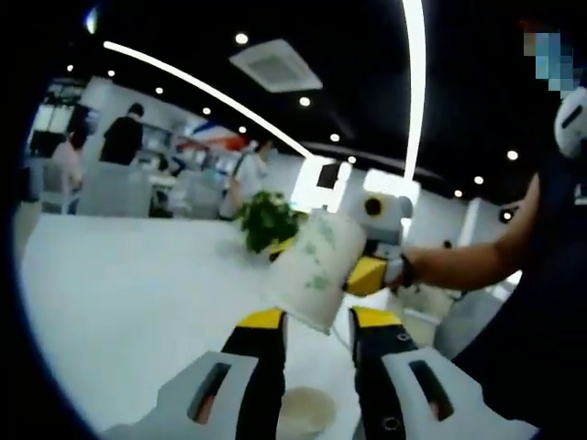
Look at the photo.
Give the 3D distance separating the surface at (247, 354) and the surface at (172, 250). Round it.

0.76 m or so.

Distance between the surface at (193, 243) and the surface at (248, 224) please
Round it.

approx 0.28 m

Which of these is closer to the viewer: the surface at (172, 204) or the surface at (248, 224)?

I'd say the surface at (248, 224).

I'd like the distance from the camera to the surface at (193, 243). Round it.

The depth is 0.77 m.

